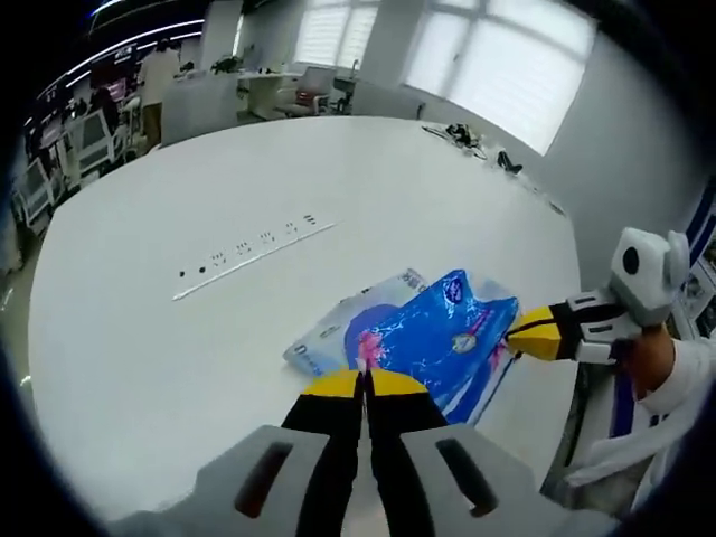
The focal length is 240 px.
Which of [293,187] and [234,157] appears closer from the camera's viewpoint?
[293,187]

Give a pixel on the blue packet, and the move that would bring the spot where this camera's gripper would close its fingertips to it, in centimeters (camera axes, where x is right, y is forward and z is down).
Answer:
(442, 341), offset (5.1, 1.2, -0.3)

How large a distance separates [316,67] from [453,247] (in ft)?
9.663

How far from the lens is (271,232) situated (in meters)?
0.355

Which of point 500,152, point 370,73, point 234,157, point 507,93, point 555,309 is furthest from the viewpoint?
point 370,73

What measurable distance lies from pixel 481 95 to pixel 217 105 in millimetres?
2136

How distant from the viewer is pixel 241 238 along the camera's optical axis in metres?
0.330

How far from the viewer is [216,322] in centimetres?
23.8

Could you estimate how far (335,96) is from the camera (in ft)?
7.472

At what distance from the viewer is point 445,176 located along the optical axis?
70.5 cm

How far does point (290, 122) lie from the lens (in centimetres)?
73.4

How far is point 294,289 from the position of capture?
300mm

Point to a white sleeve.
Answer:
(682, 375)

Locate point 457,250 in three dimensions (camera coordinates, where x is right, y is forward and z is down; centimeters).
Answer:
(18.4, 44.7, -3.2)

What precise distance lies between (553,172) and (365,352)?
2.280 m

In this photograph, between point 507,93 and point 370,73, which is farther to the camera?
point 370,73

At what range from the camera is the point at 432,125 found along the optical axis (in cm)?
129.9

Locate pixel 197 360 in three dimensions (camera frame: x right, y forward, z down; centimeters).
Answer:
(-18.9, 20.0, 10.7)

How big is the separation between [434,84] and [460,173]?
6.124 ft
